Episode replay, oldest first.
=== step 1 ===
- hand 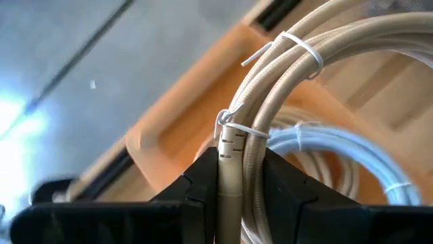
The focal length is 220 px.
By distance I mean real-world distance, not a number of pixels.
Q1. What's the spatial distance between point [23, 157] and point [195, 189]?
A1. Somewhere around 2140 millimeters.

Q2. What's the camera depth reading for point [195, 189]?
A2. 65 millimeters, roughly.

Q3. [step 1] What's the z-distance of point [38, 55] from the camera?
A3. Point [38, 55] sits about 1746 millimeters away.

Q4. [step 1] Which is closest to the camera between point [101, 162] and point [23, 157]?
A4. Point [101, 162] sits closer.

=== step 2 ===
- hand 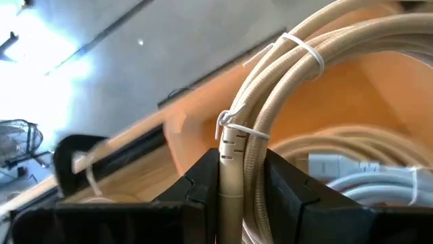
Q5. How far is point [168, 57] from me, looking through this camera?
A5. Approximately 1420 millimeters.

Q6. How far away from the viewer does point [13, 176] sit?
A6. 1561 millimeters, roughly.

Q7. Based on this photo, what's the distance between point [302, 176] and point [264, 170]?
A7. Close to 17 millimeters.

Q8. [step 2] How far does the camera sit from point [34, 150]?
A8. Point [34, 150] sits about 1681 millimeters away.

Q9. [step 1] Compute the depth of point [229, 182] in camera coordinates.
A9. It's roughly 82 millimeters from the lens.

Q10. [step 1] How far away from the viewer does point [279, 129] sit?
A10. The depth is 218 millimeters.

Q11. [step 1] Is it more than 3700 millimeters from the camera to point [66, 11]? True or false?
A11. false

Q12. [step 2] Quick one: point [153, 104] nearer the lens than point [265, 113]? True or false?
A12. false

